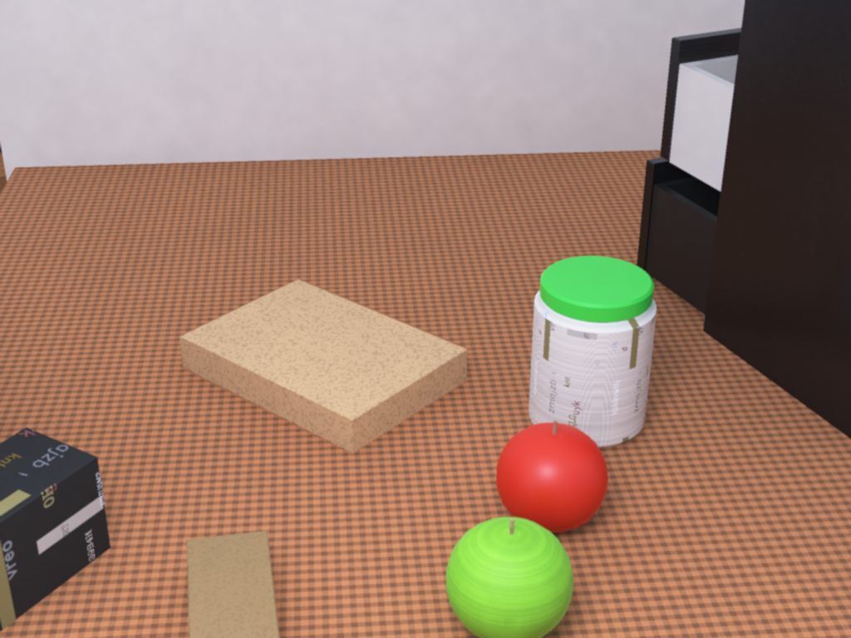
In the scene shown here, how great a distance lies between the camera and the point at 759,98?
0.967 meters

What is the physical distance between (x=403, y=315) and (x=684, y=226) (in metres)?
0.260

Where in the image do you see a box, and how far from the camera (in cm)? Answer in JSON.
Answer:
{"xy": [325, 363], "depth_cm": 98.7}

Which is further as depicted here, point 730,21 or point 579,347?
point 730,21

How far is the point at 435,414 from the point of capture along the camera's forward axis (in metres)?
0.980

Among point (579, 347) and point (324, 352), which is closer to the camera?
point (579, 347)

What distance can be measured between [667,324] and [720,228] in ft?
0.349

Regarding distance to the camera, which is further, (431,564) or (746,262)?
(746,262)

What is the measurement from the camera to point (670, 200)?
1124 millimetres

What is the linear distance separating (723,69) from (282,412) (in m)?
0.479

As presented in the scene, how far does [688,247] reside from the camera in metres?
1.113

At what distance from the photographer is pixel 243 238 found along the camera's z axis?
1.262 m

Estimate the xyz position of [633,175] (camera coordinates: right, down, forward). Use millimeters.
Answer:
(233, -161, 1411)

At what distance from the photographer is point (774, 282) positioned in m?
0.997

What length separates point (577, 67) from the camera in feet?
4.676

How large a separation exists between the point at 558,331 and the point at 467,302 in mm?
253

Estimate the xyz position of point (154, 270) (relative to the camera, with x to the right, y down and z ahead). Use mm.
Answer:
(-258, -46, 1197)

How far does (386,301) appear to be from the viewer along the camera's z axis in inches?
45.00
